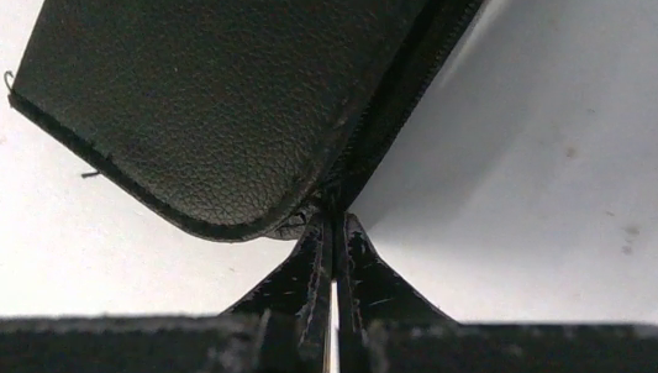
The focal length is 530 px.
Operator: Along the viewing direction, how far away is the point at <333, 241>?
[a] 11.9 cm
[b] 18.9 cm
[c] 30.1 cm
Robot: [a]
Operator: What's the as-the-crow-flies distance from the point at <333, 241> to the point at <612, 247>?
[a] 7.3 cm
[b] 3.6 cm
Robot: [a]
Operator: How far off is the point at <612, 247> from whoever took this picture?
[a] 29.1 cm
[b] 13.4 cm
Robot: [b]
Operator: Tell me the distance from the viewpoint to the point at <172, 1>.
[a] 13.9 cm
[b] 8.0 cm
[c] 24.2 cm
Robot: [a]
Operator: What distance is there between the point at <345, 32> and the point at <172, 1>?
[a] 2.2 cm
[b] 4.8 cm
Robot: [b]
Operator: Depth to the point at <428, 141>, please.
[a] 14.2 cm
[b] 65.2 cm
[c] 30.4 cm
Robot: [a]
